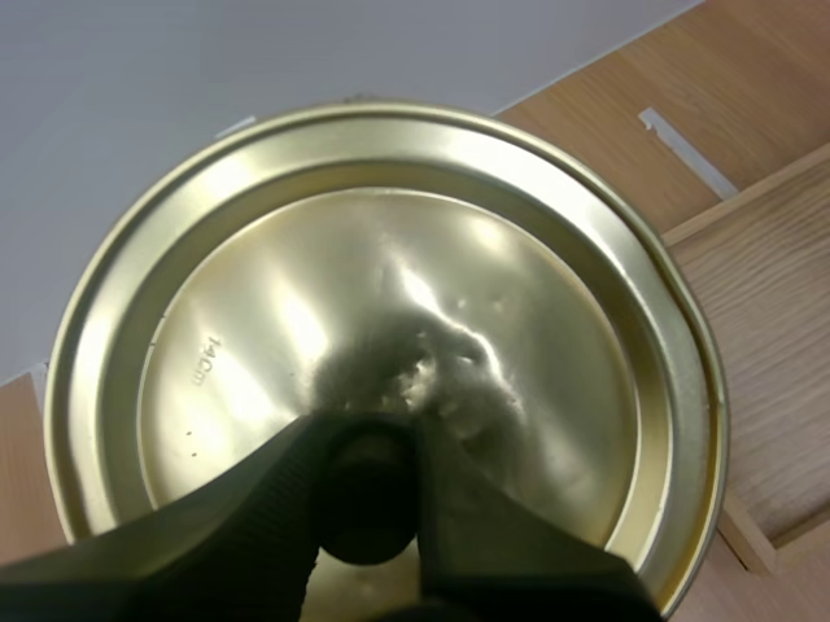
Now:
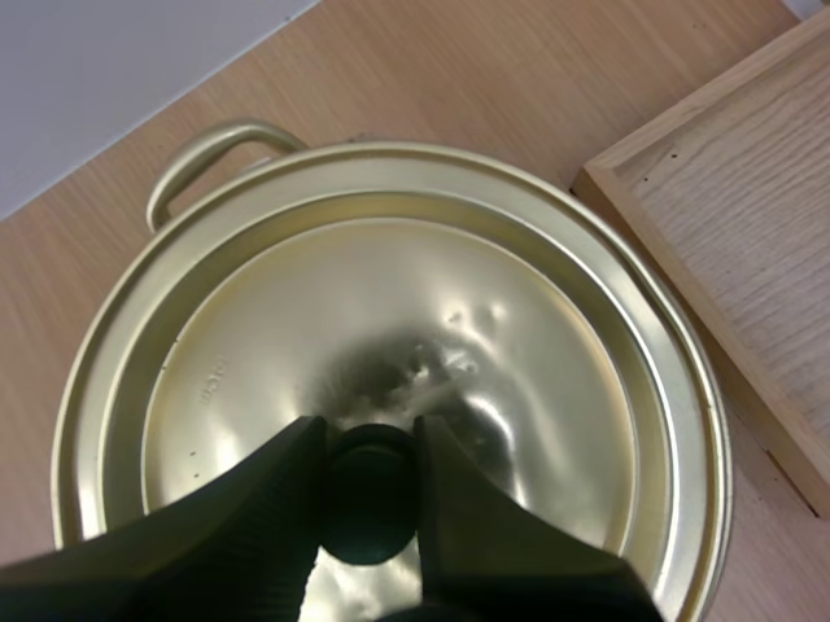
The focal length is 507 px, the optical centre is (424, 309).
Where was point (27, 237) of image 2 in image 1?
hidden
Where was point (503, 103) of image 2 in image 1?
hidden
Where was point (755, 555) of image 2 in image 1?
[698, 598]
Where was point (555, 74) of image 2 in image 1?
hidden
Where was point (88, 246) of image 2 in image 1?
hidden
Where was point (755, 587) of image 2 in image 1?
out of view
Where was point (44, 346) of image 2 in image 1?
hidden
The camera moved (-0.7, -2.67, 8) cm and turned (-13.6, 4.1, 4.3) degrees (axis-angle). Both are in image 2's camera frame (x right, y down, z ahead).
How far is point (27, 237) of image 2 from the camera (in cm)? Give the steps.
Same point in image 1: hidden, so can't triangulate
Estimated depth: about 24.6 cm
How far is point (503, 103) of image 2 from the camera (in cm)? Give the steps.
Same point in image 1: hidden, so can't triangulate
Estimated depth: about 22.8 cm
